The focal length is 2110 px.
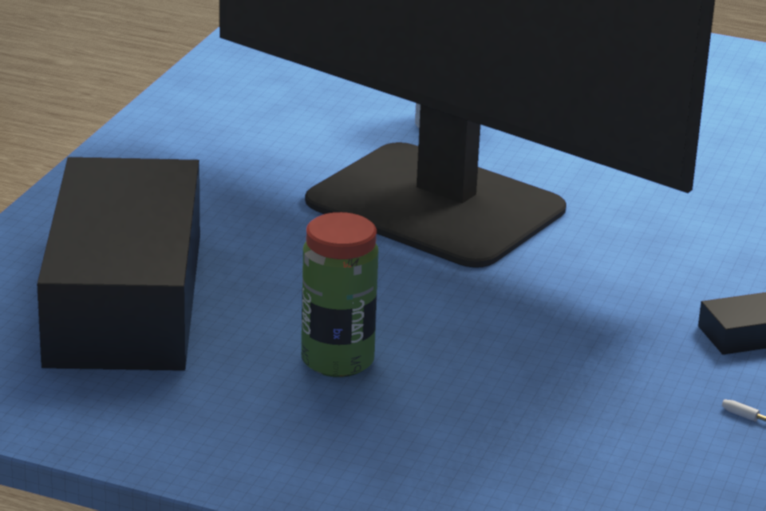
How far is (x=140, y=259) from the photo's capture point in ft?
5.90

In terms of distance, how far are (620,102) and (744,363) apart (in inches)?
10.20

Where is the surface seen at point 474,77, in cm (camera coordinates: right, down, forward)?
(8.6, -16.7, 198.8)

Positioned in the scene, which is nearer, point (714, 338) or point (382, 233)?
point (714, 338)

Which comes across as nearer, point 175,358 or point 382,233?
point 175,358

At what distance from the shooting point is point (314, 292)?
5.790ft

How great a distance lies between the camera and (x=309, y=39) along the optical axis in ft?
6.86

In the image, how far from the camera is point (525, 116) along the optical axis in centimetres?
196.9

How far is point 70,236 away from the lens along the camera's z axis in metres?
1.83

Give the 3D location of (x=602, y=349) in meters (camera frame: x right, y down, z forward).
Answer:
(0.193, 0.082, 1.859)

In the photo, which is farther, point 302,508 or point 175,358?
point 175,358

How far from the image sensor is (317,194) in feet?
6.81

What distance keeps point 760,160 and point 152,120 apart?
63.9 cm

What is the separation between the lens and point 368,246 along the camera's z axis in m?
1.75

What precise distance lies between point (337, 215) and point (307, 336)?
0.11m

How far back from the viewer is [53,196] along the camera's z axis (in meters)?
2.08

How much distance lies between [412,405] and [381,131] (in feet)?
1.72
